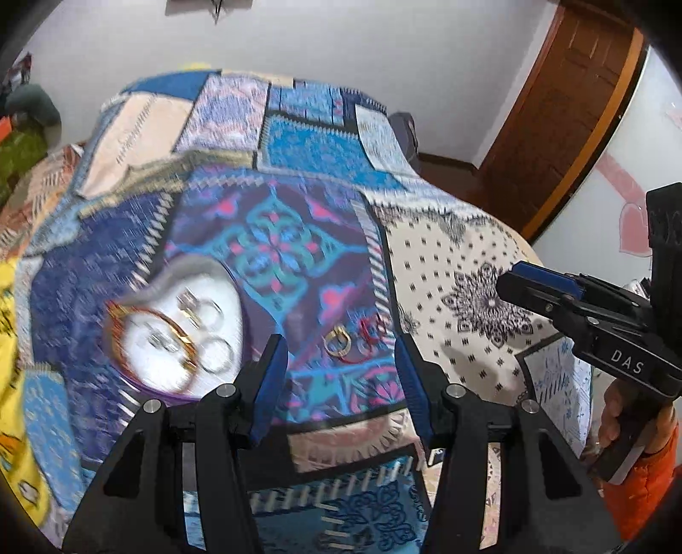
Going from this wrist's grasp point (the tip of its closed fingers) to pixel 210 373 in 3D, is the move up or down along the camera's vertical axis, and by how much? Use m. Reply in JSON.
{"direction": "down", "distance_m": 0.019}

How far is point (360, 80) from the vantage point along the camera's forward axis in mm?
1156

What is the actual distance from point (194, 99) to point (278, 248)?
1.682ft

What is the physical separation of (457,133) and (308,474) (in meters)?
2.108

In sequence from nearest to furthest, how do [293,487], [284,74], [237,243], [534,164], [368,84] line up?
[293,487], [237,243], [284,74], [368,84], [534,164]

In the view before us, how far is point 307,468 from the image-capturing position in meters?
0.126

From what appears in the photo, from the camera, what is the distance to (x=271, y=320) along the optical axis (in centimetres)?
18.2

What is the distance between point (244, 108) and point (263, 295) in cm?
49.9

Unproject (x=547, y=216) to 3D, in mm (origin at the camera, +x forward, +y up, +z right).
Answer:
(876, 257, 908)

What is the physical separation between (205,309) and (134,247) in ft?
0.348

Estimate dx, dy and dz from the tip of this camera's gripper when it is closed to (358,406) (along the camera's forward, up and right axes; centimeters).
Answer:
(3.3, -5.6, 1.1)

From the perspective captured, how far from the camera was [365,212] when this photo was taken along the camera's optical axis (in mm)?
270

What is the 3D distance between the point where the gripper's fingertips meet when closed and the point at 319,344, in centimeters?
5.9

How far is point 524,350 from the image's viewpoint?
191mm

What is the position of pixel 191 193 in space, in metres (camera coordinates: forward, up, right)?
(0.218, 0.080, -0.148)

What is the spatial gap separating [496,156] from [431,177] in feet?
2.134

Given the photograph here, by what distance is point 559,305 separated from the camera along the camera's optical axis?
0.350ft

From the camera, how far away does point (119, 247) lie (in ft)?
0.538

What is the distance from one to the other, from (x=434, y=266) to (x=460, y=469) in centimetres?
23.9

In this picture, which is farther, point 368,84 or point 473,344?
point 368,84

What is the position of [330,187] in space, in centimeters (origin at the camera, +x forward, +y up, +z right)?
(28.4, 9.9, -1.4)

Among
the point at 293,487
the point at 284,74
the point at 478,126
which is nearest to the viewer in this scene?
the point at 293,487

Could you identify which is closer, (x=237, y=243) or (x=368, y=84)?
(x=237, y=243)

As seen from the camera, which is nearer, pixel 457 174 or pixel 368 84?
pixel 368 84

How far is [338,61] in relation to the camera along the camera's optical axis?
1029 mm

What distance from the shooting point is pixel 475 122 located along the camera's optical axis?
1.557m

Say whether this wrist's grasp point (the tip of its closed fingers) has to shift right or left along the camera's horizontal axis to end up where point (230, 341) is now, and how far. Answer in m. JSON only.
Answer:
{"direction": "left", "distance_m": 0.063}
